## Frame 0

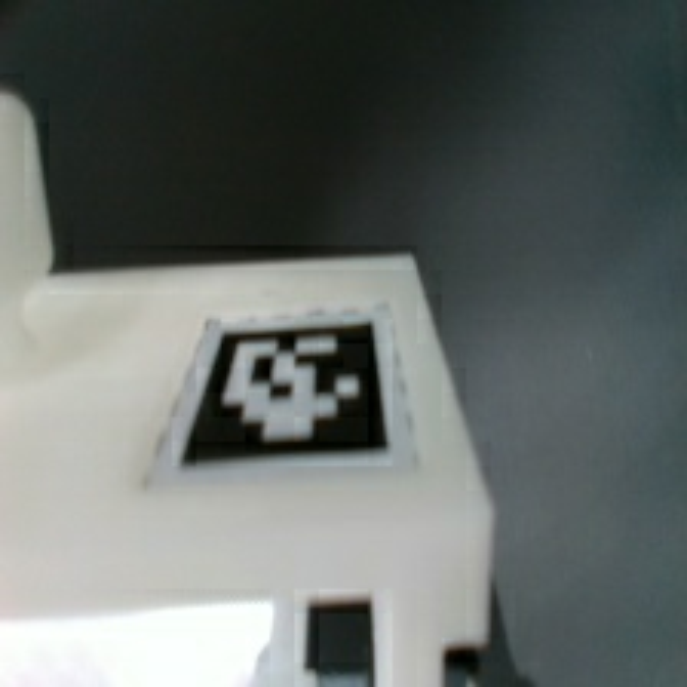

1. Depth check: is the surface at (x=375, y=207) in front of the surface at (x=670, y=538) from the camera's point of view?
Yes
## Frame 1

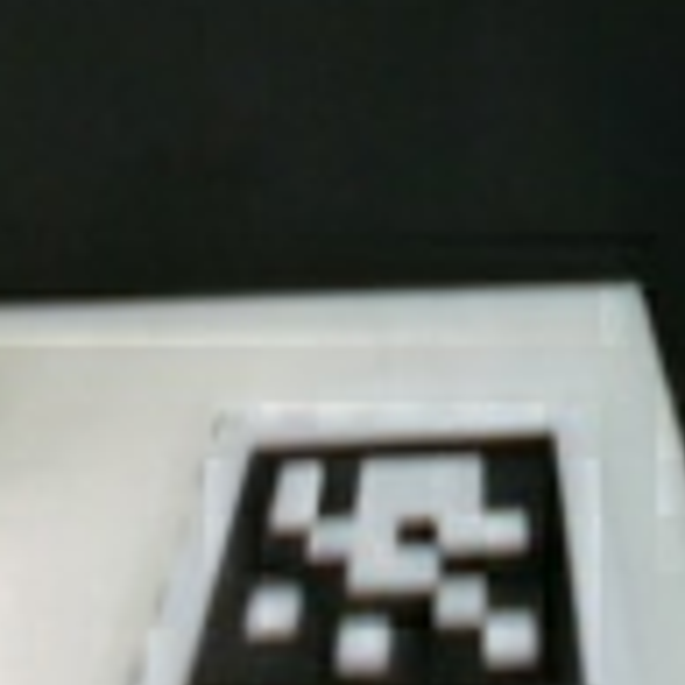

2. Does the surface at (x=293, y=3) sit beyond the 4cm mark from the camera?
Yes
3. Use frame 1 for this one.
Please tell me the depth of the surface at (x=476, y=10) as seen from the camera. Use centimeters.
Approx. 9.0cm
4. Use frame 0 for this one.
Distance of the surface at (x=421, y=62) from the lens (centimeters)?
Approx. 11.7cm
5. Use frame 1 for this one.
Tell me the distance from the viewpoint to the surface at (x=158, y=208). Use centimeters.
Approx. 9.7cm
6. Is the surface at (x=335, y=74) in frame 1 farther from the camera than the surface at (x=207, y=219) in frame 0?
No
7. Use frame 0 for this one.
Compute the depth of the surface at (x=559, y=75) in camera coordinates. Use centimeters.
Approx. 11.7cm
